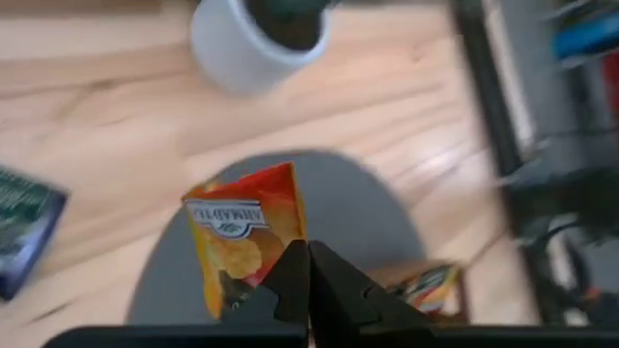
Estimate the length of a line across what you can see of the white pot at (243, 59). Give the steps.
Real size ≈ 10.6 cm
Opposite edges: (191, 41), (318, 56)
Size in the image = √((318 − 191)² + (56 − 41)²) = 128 px
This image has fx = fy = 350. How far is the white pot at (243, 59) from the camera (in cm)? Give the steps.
Depth = focal length × real size / size in the image = 350 × 10.6 / 128 = 29.0 cm
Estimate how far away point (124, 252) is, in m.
0.246
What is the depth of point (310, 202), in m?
0.345
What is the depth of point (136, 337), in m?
0.034
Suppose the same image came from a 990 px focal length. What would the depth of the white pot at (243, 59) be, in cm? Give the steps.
Depth = focal length × real size / size in the image = 990 × 10.6 / 128 = 82.0 cm
